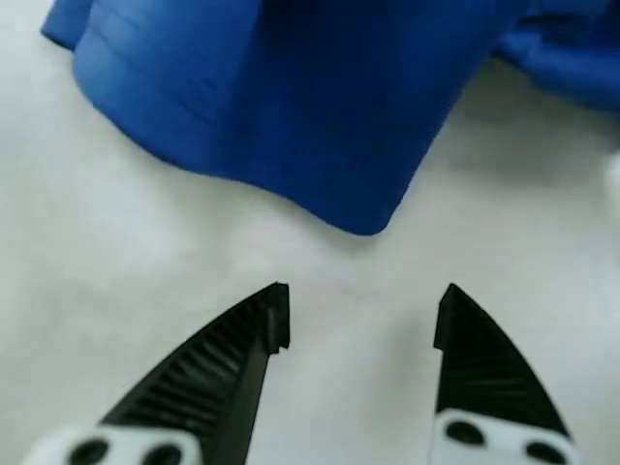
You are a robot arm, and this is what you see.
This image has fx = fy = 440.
Q1. Please tell me the depth of the blue shirt @ column 291, row 96 as seen from the camera.
A: 3.0 in B: 5.4 in
A1. B: 5.4 in

Q2. Please report the distance between the lens and point column 223, row 308.
A: 6.3 in B: 4.2 in C: 2.8 in D: 1.8 in
A2. A: 6.3 in

Q3. What depth would a depth sensor at the camera report for point column 413, row 355?
A: 6.4 in B: 0.6 in C: 2.9 in D: 1.3 in
A3. A: 6.4 in

Q4. Can you tell how far point column 58, row 413 is from the camera?
A: 10.1 in B: 7.1 in
A4. B: 7.1 in

Q5. Is point column 77, row 179 nearer the camera than point column 20, row 446, or is it the reverse?
A: point column 20, row 446 B: point column 77, row 179
A5. B: point column 77, row 179

Q6. What distance is there between the blue shirt @ column 291, row 96 and point column 77, row 179?
A: 6.2 in B: 3.1 in
A6. B: 3.1 in

